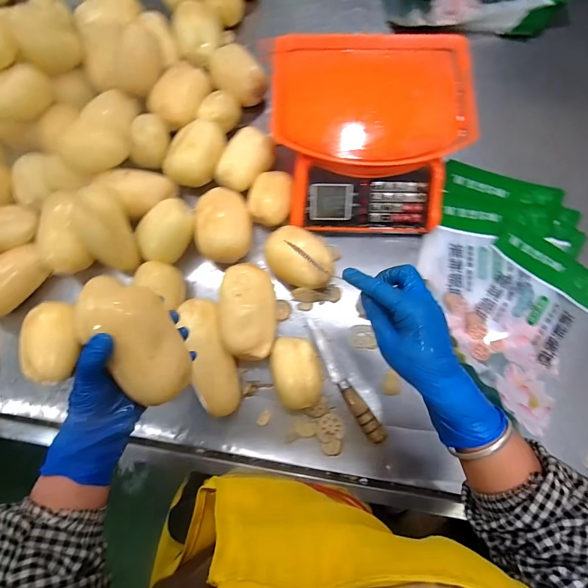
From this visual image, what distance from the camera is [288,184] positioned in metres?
0.513

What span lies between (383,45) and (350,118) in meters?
0.135

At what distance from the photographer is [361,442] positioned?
488 millimetres

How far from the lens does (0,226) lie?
0.535 meters

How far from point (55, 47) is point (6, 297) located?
428 millimetres

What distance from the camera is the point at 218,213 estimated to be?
51.4 centimetres

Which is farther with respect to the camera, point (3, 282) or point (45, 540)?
point (3, 282)

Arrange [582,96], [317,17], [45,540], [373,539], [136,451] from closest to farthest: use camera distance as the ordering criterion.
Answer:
[373,539] → [45,540] → [136,451] → [582,96] → [317,17]

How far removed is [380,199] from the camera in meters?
0.522

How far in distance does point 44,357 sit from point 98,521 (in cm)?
28.5

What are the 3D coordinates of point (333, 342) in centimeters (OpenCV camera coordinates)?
(6.5, 7.9, 53.1)

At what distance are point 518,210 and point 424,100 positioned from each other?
9.88 inches

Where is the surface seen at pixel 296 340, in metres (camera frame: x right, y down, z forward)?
(0.004, 0.069, 0.485)

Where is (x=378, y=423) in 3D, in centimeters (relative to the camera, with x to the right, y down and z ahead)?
(12.1, 18.6, 47.0)

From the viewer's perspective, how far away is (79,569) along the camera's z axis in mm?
266

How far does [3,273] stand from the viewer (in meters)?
0.535

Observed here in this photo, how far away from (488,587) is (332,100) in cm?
56.5

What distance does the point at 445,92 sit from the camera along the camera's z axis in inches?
18.99

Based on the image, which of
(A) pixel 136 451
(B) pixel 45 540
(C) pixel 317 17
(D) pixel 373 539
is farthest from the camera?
(C) pixel 317 17

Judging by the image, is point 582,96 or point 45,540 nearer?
point 45,540

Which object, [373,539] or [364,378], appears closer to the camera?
[373,539]

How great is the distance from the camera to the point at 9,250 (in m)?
0.547

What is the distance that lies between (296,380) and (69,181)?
0.502 metres
